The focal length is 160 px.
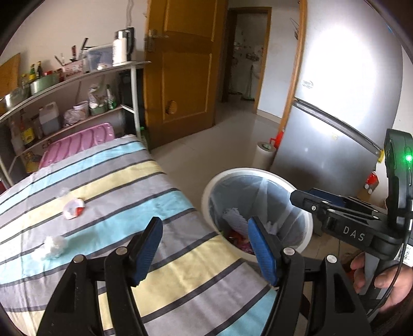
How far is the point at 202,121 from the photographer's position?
1.542m

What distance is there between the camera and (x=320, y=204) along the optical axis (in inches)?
4.81

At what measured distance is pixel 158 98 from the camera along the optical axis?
1.076 metres

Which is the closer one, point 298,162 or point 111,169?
point 111,169

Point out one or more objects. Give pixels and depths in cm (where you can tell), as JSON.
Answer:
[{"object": "yellow door", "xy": [180, 64], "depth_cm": 101.0}, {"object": "paper roll", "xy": [264, 155], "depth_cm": 93.3}, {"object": "crumpled white tissue", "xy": [53, 247]}, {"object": "silver fridge", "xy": [335, 116]}, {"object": "red-and-white wrapper", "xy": [73, 208], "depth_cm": 20.1}, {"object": "metal shelf rack", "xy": [77, 77]}]

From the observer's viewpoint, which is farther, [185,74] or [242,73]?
[242,73]

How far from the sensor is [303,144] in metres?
0.612

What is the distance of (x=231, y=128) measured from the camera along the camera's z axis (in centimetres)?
176.0

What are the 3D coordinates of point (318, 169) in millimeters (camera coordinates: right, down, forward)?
(525, -40, 594)

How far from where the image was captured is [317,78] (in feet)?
1.410

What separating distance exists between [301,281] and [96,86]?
3.917 feet

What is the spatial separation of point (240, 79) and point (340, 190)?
3.174 m

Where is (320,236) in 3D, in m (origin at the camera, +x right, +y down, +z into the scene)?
(0.701, 0.354, 0.721)

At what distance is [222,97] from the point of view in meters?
2.680

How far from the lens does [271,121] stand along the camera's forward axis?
2210 millimetres

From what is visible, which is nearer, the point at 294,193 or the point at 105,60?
the point at 294,193

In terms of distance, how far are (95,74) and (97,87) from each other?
0.450 ft

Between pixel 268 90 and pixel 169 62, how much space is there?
1.747m
